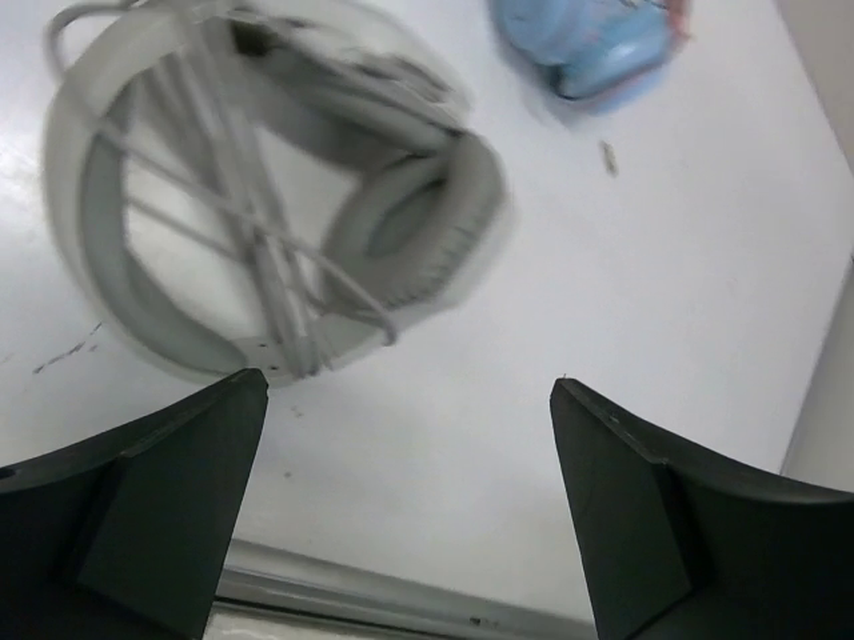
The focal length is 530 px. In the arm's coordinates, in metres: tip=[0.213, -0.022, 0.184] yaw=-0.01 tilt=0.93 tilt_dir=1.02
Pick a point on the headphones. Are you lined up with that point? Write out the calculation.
Headphones: at (422, 226)
Where the gripper would land if lowered vertically: (236, 321)
Error right in the image: about 0.071 m
Error up in the image: about 0.053 m
Image right, in the arm's axes = (cos(yaw), sin(yaw)) = (cos(-0.01), sin(-0.01)) = (1.000, -0.010)
Image up, in the arm's axes = (-sin(yaw), cos(yaw)) = (0.010, 1.000)
Move = error right * image right + error up * image up = 0.071 * (1.000, -0.010) + 0.053 * (0.010, 1.000) = (0.072, 0.052) m
New position = tip + move = (0.213, -0.022) + (0.072, 0.052) = (0.285, 0.030) m
Length of the move = sqrt(0.072^2 + 0.052^2) = 0.089 m
Lined up (within 0.02 m)? 0.089 >= 0.02, so no
